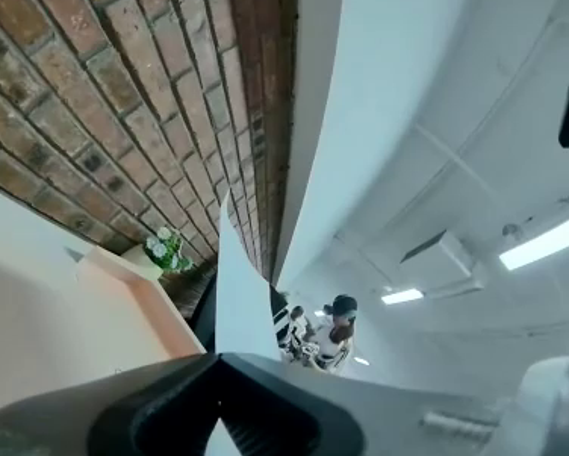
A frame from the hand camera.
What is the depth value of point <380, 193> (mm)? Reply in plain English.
Point <380, 193> is at a depth of 3009 millimeters.
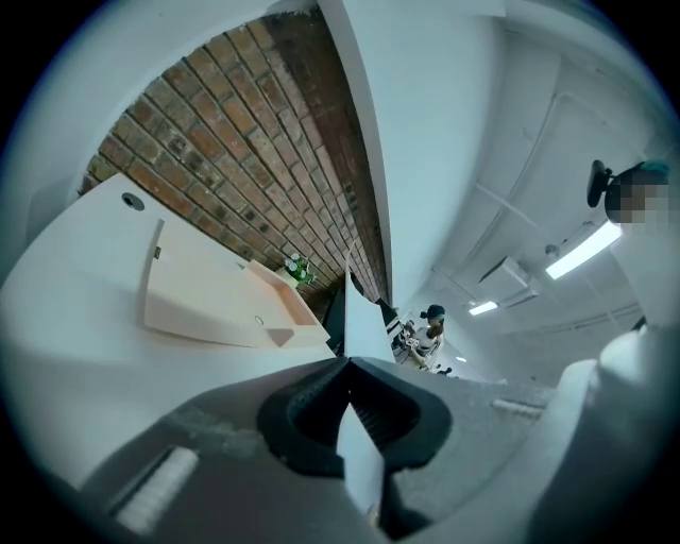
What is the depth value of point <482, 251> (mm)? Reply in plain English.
Point <482, 251> is at a depth of 2243 millimeters.
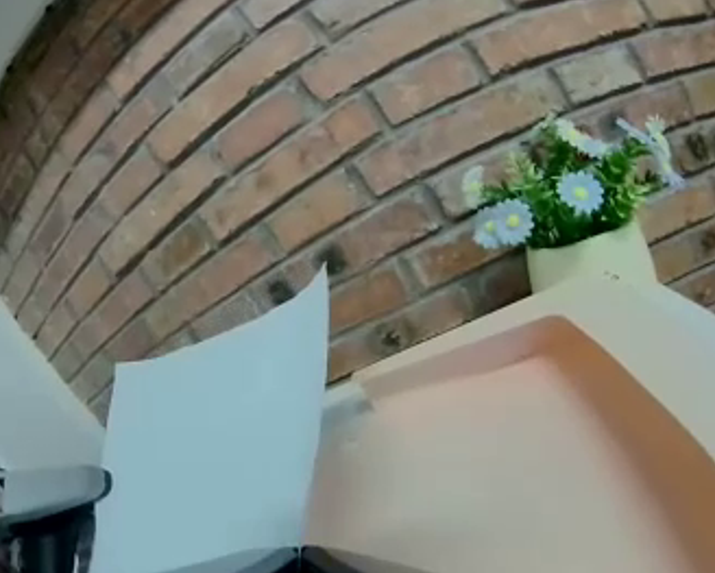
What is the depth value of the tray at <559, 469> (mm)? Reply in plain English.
The tray at <559, 469> is at a depth of 172 millimeters.
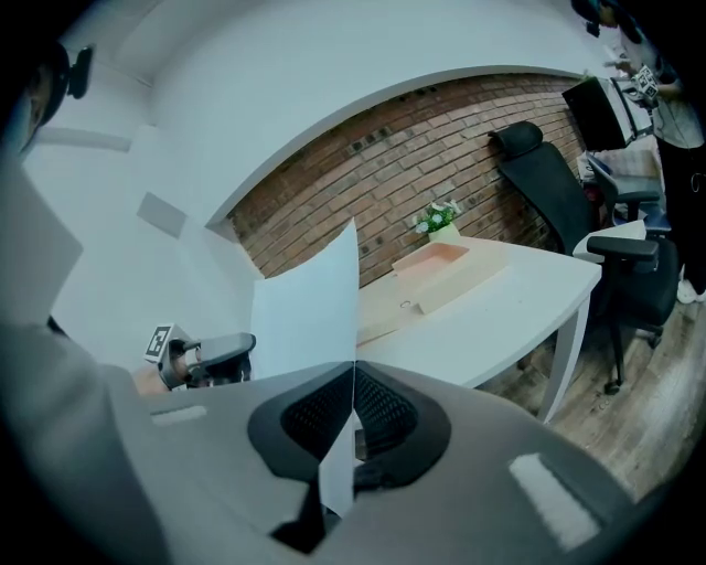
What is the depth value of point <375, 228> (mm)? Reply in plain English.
Point <375, 228> is at a depth of 710 millimeters.
